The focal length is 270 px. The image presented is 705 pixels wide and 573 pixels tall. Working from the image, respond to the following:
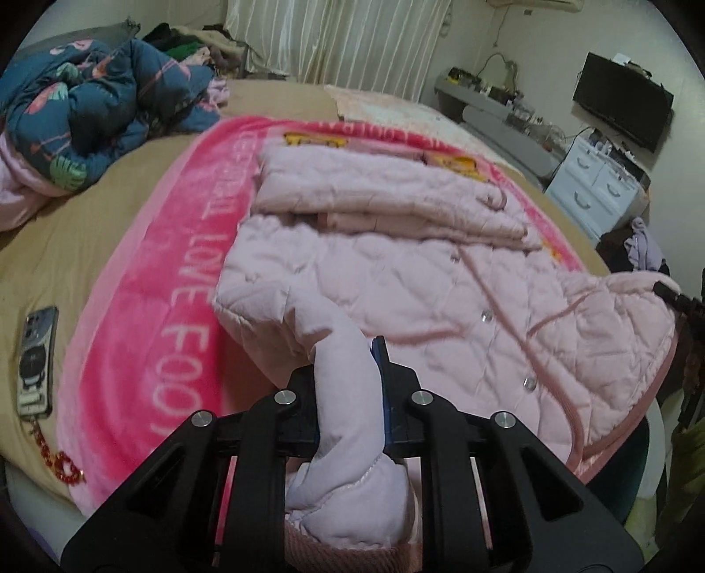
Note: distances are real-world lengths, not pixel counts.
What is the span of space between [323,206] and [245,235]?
0.321 feet

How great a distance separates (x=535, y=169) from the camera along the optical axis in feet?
4.664

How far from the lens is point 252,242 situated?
28.2 centimetres

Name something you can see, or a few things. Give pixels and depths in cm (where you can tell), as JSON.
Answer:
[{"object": "tan sheet", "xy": [88, 207]}, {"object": "blue floral quilt", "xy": [101, 110]}, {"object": "phone", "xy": [37, 362]}, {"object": "pink blanket", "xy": [145, 318], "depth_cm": 22.2}, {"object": "TV", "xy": [621, 106]}, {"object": "pale pink quilted jacket", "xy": [396, 273], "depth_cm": 29.8}]

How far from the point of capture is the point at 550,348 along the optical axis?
0.845ft

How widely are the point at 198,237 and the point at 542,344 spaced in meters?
0.457

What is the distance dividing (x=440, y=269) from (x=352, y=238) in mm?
116

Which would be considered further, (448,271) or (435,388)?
(448,271)

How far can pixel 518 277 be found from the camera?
353 millimetres

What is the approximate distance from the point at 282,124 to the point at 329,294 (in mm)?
578

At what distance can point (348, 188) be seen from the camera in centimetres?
32.3

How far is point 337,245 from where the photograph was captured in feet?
1.037

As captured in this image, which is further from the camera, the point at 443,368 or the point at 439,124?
the point at 439,124

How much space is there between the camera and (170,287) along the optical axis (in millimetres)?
254

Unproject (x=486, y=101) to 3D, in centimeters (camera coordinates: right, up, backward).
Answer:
(115.6, 154.1, -174.4)

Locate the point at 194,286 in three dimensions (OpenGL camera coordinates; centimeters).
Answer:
(-17.1, -0.6, -26.0)

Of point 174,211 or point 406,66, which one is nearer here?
point 174,211

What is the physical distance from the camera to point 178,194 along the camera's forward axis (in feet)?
1.264
